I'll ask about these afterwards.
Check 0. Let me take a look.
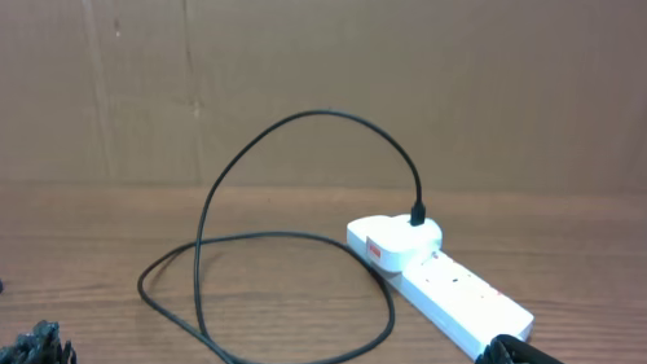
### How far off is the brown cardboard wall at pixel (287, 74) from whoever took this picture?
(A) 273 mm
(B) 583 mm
B

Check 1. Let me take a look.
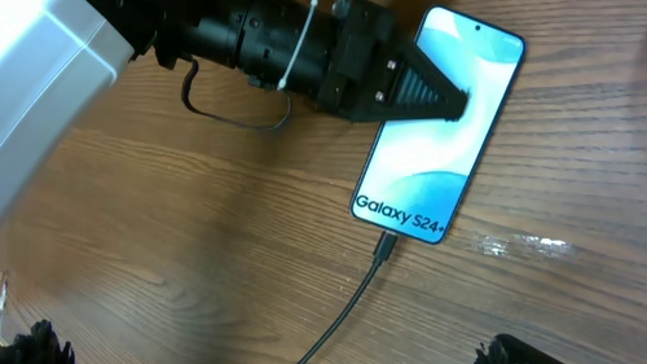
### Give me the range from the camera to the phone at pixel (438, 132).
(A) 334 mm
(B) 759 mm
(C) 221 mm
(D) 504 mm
A

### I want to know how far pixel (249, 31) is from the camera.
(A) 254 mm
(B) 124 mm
A

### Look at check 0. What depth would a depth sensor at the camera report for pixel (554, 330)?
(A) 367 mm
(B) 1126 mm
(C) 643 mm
A

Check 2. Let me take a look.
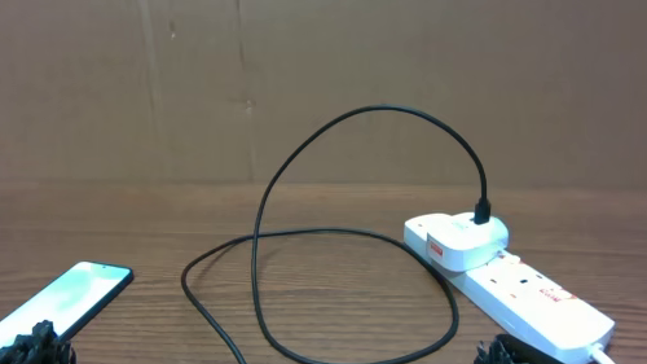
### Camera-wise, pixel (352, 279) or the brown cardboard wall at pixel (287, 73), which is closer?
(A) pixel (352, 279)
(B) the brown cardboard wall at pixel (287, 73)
A

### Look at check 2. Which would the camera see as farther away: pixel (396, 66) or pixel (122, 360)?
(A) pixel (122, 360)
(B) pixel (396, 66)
B

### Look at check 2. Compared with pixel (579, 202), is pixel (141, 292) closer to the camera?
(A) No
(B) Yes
B

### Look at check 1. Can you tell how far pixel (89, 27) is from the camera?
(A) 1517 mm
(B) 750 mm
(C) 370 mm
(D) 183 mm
D

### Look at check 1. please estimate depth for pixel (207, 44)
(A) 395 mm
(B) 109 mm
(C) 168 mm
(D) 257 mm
D

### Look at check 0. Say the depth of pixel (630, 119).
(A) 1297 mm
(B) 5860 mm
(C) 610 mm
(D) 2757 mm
C

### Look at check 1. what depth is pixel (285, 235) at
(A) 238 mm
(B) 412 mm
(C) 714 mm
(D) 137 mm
B

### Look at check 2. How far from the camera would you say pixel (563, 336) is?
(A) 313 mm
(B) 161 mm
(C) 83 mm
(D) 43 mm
A

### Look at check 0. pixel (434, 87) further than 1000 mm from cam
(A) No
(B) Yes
A

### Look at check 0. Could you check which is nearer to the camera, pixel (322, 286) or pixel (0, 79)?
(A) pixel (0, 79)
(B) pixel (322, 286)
B

